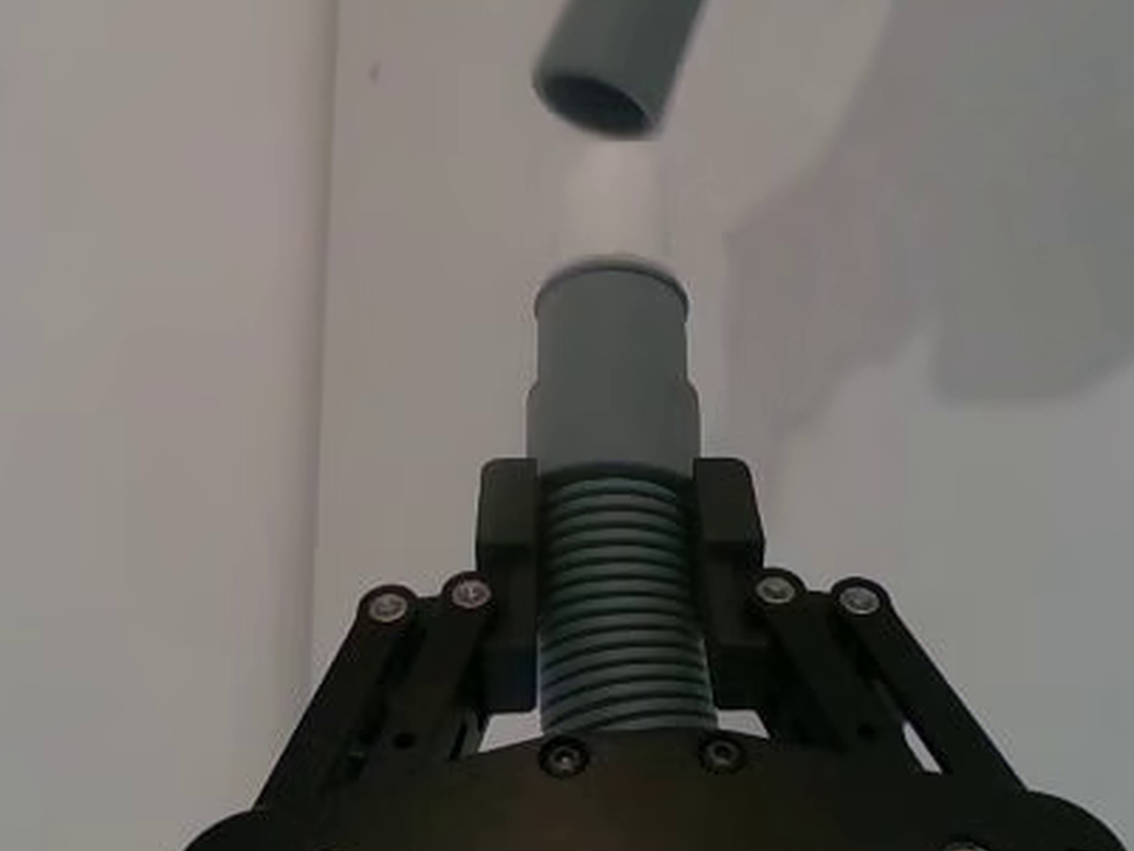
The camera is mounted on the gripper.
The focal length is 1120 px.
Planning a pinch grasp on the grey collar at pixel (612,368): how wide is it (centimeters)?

2.3 centimeters

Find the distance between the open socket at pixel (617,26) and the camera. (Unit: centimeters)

20.1 centimeters

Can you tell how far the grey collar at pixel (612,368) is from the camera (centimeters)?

16.9 centimeters

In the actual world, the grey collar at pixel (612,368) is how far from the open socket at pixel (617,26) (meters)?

0.069 meters

